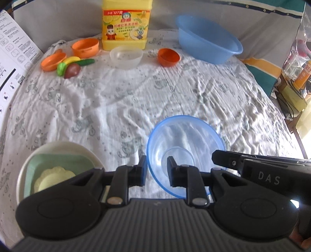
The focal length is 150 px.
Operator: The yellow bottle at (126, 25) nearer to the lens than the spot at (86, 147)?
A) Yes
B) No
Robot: B
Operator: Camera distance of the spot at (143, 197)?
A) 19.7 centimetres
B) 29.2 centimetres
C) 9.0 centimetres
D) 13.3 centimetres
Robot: A
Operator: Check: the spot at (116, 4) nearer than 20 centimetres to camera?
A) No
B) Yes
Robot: A
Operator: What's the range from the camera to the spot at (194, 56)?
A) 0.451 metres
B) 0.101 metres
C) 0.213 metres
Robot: A
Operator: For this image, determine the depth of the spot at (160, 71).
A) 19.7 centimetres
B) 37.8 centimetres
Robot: B
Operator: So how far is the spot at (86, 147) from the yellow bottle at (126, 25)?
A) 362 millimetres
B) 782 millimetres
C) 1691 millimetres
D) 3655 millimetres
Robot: A
